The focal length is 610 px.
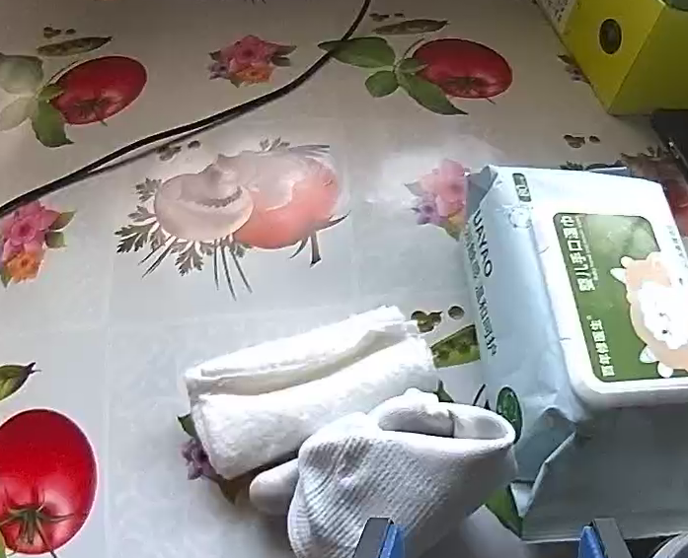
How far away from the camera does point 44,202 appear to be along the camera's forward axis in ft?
1.08

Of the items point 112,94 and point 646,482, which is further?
point 112,94

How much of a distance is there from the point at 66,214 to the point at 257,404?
0.569 feet

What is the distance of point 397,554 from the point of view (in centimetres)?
10.8

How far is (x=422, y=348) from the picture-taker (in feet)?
0.84

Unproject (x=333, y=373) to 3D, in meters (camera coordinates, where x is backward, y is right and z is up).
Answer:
(-0.252, -0.005, -0.039)

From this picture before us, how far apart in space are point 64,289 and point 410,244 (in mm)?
184

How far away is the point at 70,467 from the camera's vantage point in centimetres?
25.1

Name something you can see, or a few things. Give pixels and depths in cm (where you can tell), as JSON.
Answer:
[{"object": "folded white towel", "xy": [303, 383], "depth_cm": 25.0}, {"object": "black cable", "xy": [145, 146]}, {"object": "grey sock", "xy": [392, 471], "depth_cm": 20.5}]

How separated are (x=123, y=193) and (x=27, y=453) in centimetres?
14.9

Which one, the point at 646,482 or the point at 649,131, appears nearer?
the point at 646,482

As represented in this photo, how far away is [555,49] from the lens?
419 mm

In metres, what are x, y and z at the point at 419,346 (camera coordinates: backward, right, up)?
(-0.258, 0.032, -0.029)

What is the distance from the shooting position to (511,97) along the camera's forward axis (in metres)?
0.38

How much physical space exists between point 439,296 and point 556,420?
4.09 inches

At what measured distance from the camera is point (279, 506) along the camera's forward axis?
9.12 inches

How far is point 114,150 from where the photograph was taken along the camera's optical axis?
0.35m

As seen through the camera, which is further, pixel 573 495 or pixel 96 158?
pixel 96 158
